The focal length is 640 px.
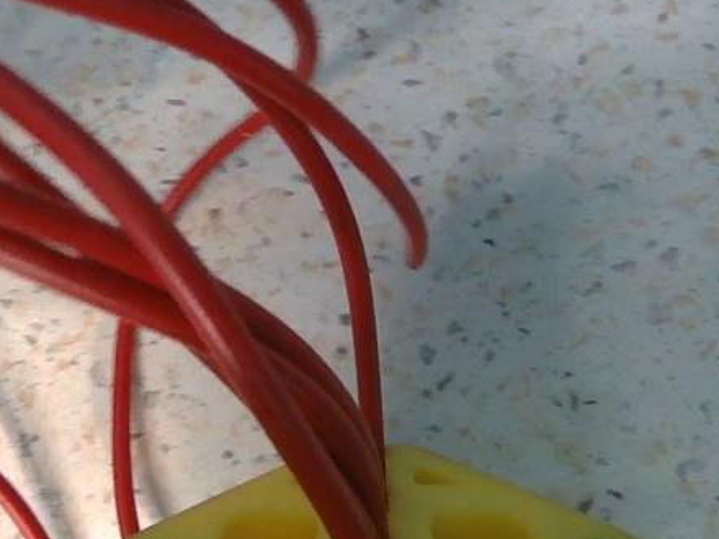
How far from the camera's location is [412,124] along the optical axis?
0.342ft

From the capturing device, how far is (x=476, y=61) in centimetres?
10.2

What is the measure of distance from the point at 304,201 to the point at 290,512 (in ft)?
0.171

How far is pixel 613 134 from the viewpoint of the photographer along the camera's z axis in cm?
9.9

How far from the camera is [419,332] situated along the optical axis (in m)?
0.105

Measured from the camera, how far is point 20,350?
117 millimetres

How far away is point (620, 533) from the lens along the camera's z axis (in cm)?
6.7

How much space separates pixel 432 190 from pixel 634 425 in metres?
0.049

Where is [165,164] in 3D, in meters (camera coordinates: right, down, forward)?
(-0.034, -0.018, 0.112)

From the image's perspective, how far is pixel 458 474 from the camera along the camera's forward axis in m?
0.081

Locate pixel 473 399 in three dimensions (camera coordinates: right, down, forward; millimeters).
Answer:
(18, 21, 104)

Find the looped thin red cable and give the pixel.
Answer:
(170, 252)

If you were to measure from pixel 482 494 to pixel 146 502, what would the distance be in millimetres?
66

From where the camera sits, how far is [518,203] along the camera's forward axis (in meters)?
0.102
